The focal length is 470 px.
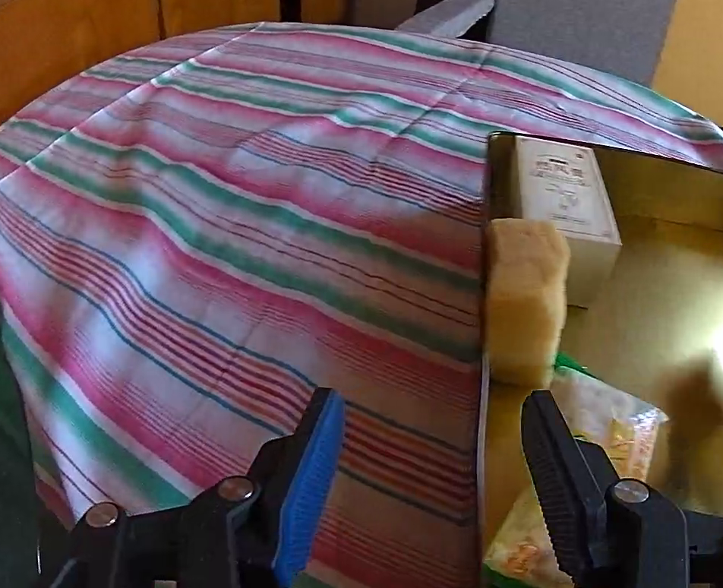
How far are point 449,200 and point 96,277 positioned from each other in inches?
9.29

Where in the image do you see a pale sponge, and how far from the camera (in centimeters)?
(525, 300), 16.6 centimeters

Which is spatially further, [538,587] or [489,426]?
[489,426]

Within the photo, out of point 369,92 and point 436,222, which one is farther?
point 369,92

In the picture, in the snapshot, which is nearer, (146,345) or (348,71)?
(146,345)

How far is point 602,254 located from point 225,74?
1.460 feet

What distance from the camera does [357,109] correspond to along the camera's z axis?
39.7cm

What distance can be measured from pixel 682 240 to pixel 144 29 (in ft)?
2.809

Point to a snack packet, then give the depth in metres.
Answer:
(530, 548), 0.135 metres

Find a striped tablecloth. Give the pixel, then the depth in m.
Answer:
[206, 232], 0.294 m

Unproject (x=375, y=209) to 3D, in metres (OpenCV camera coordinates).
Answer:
(0.009, -0.056, 0.304)

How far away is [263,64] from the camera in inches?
19.07

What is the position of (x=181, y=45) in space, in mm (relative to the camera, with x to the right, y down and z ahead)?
(-266, -341, 557)

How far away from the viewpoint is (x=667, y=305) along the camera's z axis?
0.237 metres

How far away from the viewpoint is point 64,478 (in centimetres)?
17.5

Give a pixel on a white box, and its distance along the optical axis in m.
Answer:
(563,209), 0.220 m

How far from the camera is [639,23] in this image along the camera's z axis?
709 millimetres

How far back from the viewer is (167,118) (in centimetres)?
40.1

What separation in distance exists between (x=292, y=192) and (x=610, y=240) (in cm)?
20.9

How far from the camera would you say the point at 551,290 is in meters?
0.166

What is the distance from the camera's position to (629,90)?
0.418 meters
